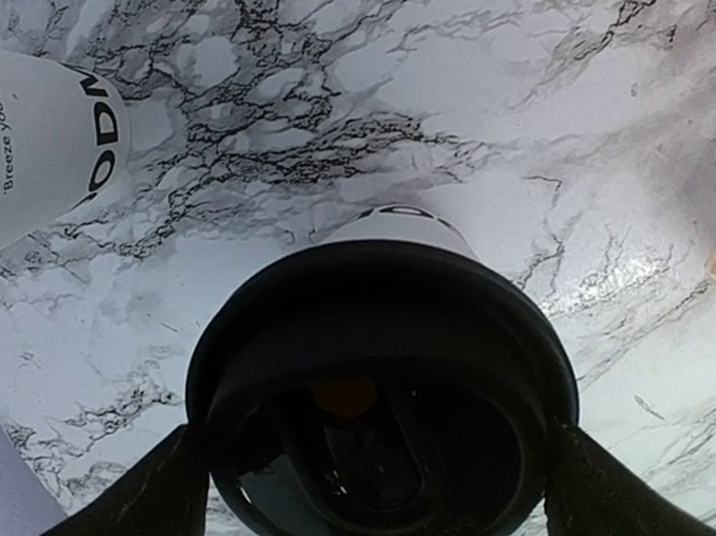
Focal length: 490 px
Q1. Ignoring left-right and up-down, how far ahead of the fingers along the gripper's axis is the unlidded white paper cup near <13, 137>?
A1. Along where the gripper points, the separation between its tips and the unlidded white paper cup near <13, 137> is 2.2in.

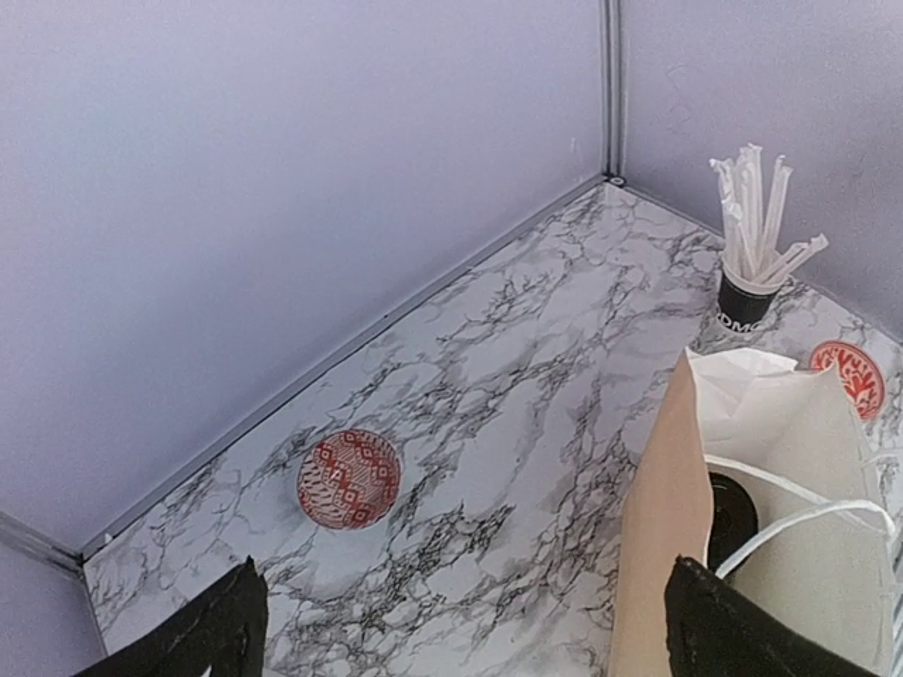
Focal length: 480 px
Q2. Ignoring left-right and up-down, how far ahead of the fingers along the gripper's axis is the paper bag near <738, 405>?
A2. Along where the gripper points, the separation between its tips and the paper bag near <738, 405> is 7.0in.

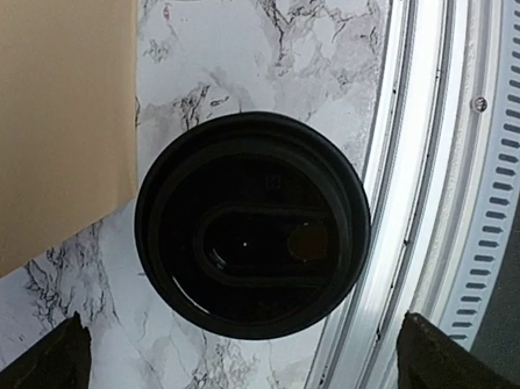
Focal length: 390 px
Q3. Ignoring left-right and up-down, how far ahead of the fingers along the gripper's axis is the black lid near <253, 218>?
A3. Along where the gripper points, the separation between its tips and the black lid near <253, 218> is 1.8in.

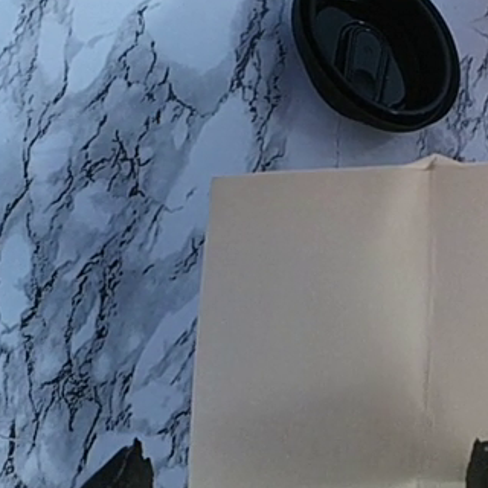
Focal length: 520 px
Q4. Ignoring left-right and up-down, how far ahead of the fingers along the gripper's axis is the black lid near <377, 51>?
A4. Along where the gripper points, the separation between its tips and the black lid near <377, 51> is 7.4in.

